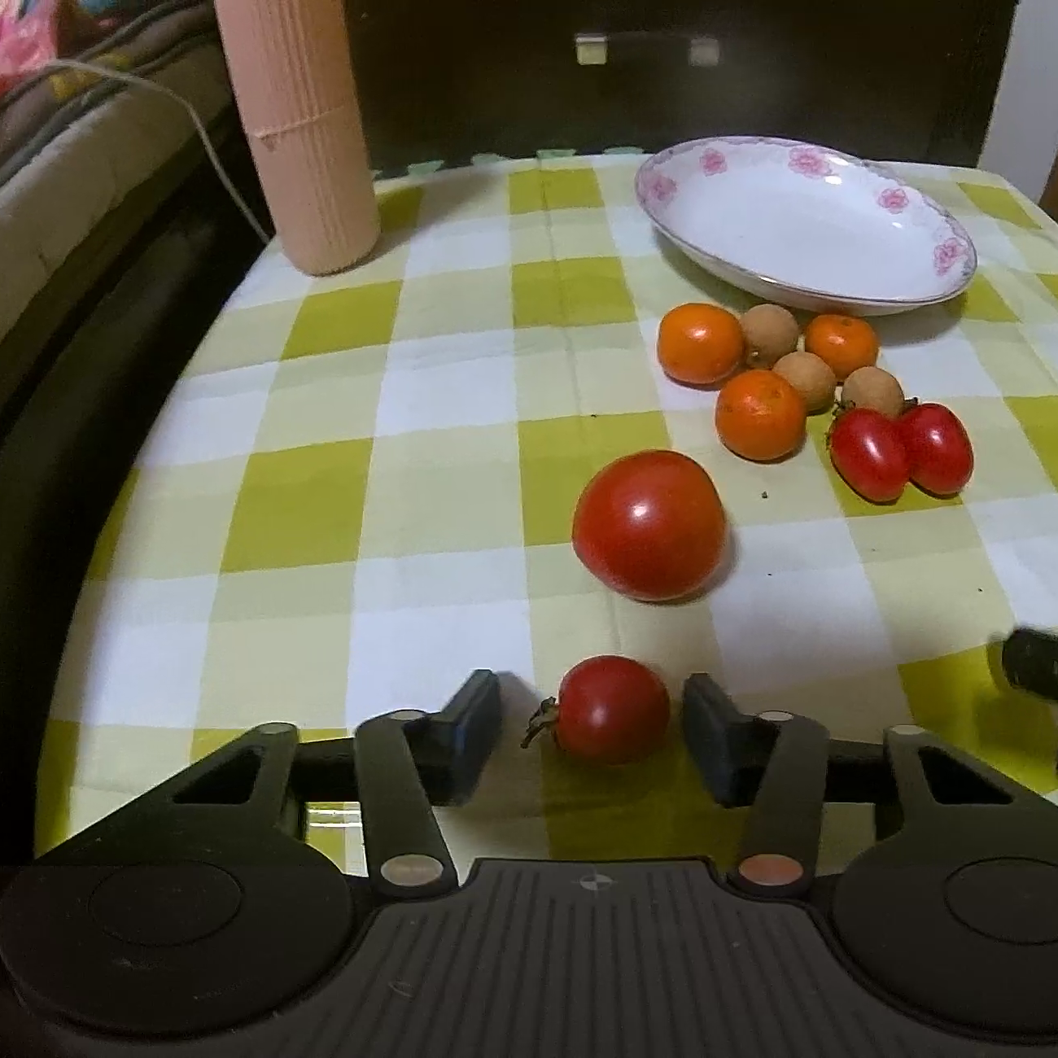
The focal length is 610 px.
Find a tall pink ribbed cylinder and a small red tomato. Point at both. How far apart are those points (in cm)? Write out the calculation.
Tall pink ribbed cylinder: pixel (300, 131), depth ~ 20.2 cm
Small red tomato: pixel (614, 709), depth ~ 14.0 cm
Offset in the image plane ~ 26.4 cm
Depth offset = 20.2 - 14.0 = 6.2 cm
Straight-line distance = sqrt(offset in the image plane**2 + depth offset**2) = sqrt(26.4**2 + 6.2**2) = 27.1 cm
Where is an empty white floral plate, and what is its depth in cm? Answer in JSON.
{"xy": [809, 225], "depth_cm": 28.8}
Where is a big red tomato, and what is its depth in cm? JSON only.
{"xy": [650, 526], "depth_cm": 15.4}
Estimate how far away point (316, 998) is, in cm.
3.9
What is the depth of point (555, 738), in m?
0.156
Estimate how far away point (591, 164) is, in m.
0.334
